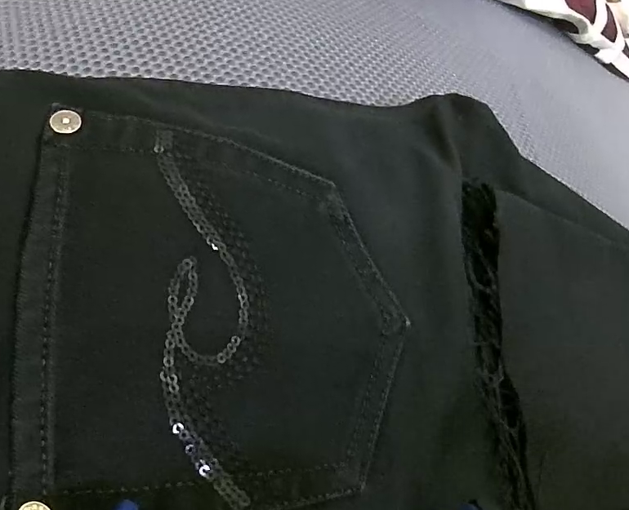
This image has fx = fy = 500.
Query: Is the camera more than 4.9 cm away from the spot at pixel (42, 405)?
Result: Yes
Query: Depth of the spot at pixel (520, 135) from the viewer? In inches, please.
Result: 12.9 in
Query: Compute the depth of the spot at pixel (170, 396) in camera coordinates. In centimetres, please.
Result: 12.5 cm
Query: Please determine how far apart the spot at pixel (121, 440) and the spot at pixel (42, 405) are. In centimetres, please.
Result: 2.2 cm
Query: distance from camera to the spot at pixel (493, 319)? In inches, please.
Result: 8.0 in
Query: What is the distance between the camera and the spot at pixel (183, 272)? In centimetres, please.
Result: 14.3 cm
